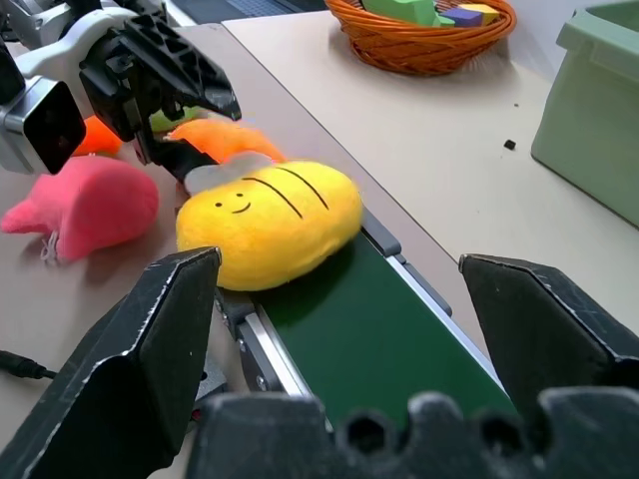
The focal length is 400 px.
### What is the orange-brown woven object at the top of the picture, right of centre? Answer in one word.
Basket

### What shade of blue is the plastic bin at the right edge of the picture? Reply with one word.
Green

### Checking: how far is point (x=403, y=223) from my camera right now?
0.368 metres

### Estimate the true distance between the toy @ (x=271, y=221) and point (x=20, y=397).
0.184 metres

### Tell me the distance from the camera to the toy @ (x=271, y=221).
0.203 metres

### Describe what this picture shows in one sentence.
A robot gripper holds a plush toy shaped like a smiling bee over a green conveyor belt, with more plush toys, a basket and a bin on the table around it.

